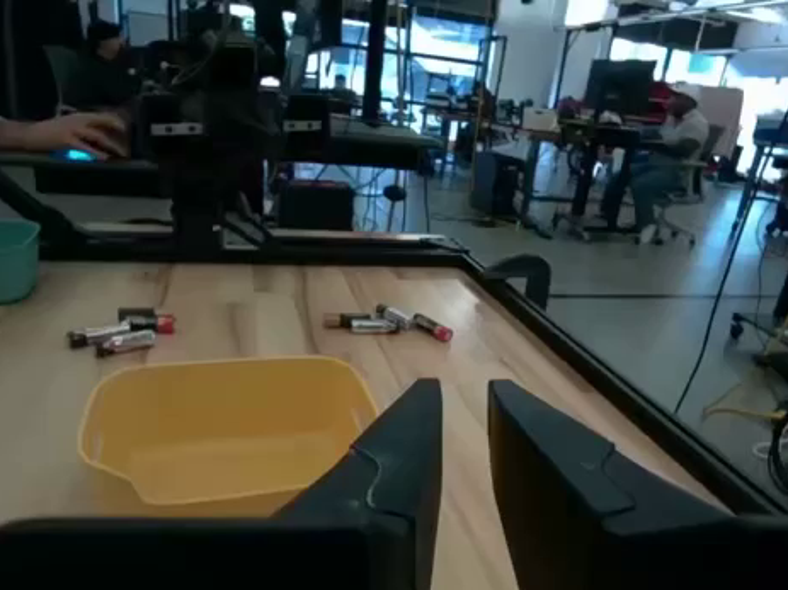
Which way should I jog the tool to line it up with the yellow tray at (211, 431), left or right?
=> Left
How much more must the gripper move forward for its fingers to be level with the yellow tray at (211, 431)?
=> About 0.222 m
